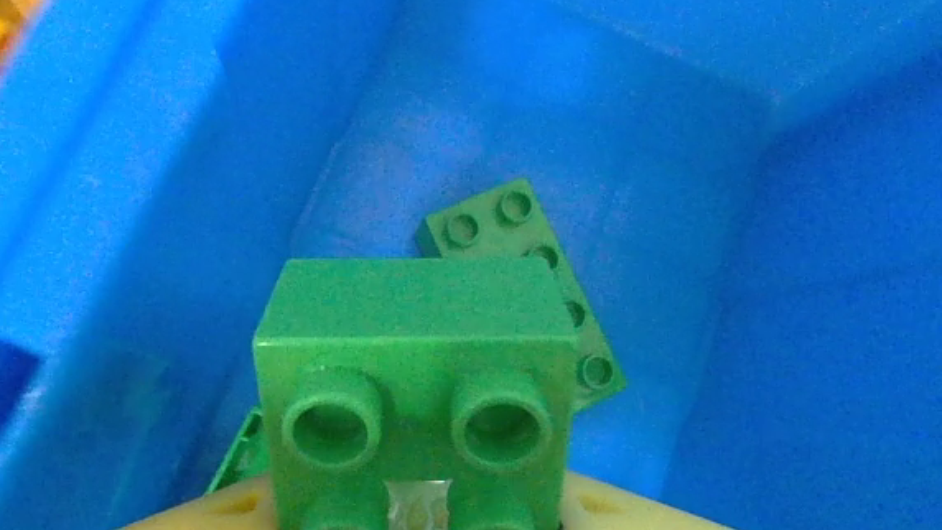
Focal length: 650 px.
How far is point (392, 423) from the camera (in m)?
0.067
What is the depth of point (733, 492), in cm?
15.3
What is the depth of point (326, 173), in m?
0.190
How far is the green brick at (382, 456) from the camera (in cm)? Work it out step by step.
True size ≈ 3.1 cm
Edge pixels: (270, 456), (565, 456)
Size in the image = 565 − 270 = 295 px
Depth = focal length × true size ÷ size in the image = 650 × 3.1 ÷ 295 = 6.8 cm
